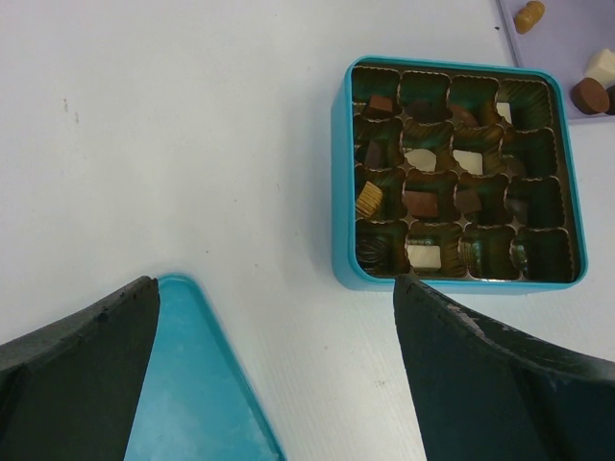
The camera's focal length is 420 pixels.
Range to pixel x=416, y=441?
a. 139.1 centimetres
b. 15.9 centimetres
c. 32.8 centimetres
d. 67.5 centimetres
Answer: c.
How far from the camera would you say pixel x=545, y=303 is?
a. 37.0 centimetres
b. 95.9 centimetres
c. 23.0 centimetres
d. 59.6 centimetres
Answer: a.
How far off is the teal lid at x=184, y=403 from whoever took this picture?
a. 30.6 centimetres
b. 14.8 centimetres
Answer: a.
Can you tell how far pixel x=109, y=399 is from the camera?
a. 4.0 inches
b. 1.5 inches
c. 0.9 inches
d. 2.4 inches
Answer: a.
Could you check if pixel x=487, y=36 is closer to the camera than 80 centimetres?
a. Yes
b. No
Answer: a.
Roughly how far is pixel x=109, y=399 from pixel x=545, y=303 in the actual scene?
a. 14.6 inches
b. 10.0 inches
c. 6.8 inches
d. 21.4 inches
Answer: a.
